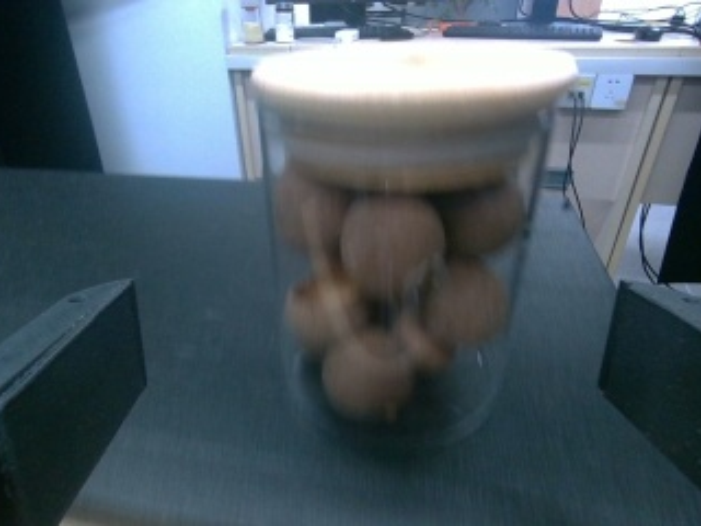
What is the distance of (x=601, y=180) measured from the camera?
1.415 m

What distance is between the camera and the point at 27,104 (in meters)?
1.314

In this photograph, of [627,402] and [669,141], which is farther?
[669,141]

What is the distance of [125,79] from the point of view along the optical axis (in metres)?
1.446

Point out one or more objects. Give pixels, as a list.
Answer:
- pale wooden lid (412, 75)

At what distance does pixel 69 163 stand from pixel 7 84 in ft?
0.865

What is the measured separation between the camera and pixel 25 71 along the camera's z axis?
1.270 metres

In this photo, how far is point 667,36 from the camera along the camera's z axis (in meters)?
1.303

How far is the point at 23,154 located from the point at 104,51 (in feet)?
1.303

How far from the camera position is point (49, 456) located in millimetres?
63

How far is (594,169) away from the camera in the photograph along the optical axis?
4.600ft

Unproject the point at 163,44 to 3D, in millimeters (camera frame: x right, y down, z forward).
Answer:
(-555, -646, 1378)

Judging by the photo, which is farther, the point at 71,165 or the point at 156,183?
the point at 71,165

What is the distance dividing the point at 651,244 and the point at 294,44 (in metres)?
1.231

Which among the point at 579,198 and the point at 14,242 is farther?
the point at 579,198

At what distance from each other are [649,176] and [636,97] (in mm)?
237

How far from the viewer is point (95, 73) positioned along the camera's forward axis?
1447 millimetres

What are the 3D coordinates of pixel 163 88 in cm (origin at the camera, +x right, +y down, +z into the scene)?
(-58.3, -54.3, 145.1)
